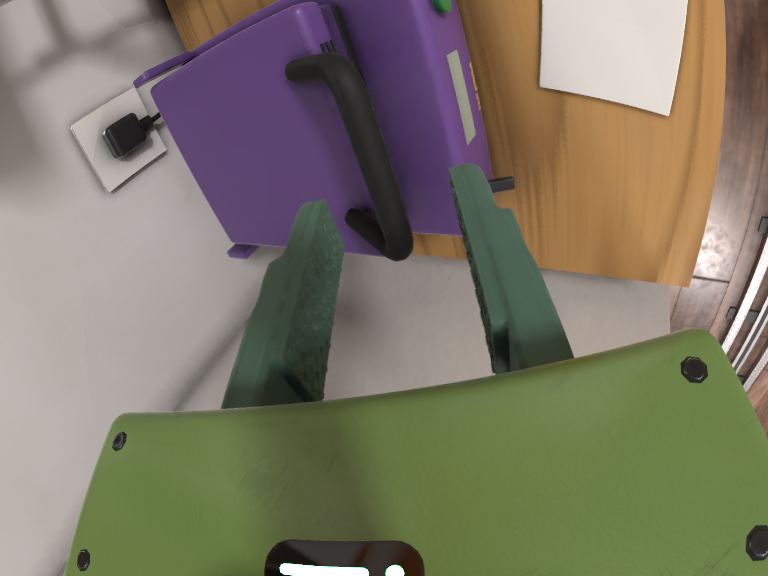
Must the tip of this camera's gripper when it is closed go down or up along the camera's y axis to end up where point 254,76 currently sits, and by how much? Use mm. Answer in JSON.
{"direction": "up", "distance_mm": 91}

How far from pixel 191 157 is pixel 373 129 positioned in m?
0.216

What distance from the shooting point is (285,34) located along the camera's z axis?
0.549 ft

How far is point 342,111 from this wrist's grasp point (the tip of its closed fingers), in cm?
4.1

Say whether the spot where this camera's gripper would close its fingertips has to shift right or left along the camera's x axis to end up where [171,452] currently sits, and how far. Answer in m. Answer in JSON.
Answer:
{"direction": "left", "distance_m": 0.038}

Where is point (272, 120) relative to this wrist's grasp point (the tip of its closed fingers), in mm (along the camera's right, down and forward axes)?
(-73, -69, 75)

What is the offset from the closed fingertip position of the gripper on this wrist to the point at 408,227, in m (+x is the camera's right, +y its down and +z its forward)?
(0.008, 0.007, 0.039)

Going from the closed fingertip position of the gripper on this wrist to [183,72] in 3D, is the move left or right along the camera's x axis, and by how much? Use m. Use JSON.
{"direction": "left", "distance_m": 0.147}

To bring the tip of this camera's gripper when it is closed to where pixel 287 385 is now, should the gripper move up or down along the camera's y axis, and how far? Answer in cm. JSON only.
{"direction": "down", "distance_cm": 5.8}

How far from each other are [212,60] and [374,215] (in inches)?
5.93

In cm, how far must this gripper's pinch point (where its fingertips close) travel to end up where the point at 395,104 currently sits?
11.3

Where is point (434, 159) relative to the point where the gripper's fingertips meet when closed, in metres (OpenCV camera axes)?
(0.029, -0.048, 0.097)

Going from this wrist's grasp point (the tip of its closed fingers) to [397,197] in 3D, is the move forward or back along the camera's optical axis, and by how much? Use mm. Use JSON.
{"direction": "forward", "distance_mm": 28}

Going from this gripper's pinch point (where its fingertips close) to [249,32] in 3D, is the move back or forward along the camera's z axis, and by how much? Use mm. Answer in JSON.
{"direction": "forward", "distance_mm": 33}

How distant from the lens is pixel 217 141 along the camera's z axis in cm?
25.5

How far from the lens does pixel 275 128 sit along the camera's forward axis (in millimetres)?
220

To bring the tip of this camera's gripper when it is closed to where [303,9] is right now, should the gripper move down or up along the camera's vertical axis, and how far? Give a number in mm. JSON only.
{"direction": "up", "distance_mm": 107}

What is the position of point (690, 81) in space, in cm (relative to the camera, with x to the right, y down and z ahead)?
(19.9, -13.4, 16.7)

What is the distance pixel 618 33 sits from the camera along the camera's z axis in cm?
17.1

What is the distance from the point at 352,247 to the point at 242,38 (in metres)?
0.158
